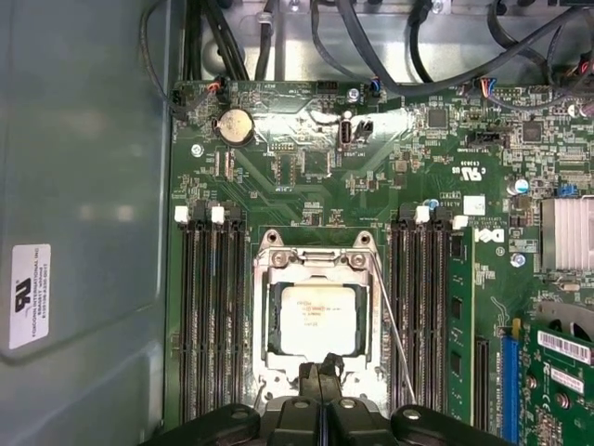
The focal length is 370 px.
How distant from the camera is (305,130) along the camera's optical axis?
225 millimetres

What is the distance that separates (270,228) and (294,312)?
2.05 inches

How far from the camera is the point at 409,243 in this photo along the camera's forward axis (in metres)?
0.22

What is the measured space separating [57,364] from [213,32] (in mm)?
209

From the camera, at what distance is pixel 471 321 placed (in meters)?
0.19

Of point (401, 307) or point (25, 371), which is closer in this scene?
point (25, 371)

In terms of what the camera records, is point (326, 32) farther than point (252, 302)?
Yes

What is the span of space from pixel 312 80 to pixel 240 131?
0.202ft

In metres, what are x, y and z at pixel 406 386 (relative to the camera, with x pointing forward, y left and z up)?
(0.218, -0.066, -0.094)

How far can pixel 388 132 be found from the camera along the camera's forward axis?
22.5 centimetres

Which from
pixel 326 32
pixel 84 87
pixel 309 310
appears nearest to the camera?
pixel 84 87

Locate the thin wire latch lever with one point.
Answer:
[396,335]

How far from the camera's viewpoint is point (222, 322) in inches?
8.61

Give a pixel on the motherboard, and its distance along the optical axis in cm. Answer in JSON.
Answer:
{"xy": [306, 177], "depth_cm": 22.4}

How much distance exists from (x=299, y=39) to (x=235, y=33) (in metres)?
0.04

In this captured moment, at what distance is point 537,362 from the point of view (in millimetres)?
192

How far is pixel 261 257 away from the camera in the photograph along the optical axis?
0.22 meters

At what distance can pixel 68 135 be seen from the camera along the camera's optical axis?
5.11 inches

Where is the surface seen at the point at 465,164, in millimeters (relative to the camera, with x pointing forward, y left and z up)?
(224, -104, 39)
